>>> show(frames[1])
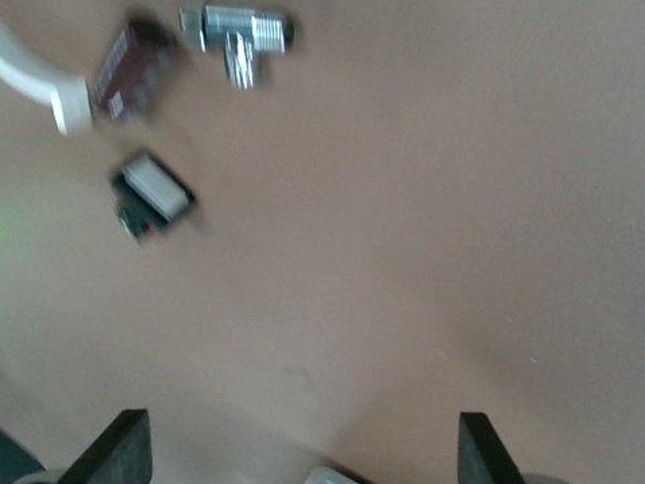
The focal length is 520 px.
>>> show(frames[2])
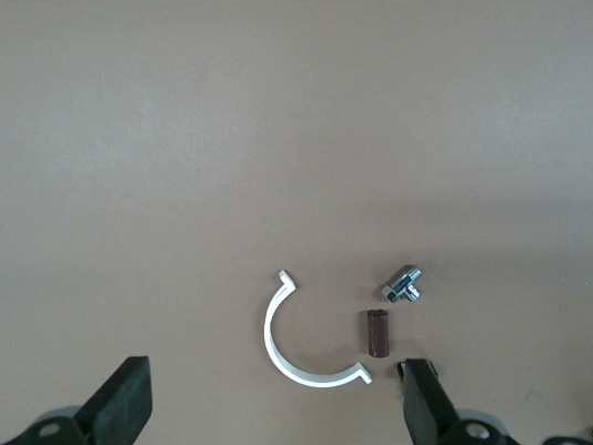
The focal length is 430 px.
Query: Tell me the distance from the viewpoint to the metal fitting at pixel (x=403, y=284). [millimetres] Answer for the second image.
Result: About 588 millimetres
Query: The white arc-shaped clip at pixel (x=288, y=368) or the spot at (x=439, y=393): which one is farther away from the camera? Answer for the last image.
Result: The white arc-shaped clip at pixel (x=288, y=368)
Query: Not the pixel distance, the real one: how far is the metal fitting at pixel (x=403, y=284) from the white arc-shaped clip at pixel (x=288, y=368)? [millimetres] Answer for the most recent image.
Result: About 200 millimetres
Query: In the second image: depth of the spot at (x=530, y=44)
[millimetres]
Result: About 568 millimetres
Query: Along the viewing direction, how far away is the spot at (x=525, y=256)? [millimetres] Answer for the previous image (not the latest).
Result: About 299 millimetres
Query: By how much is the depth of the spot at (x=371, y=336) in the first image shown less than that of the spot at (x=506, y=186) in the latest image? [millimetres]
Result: 217 millimetres
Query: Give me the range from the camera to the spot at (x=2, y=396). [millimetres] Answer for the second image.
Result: About 628 millimetres
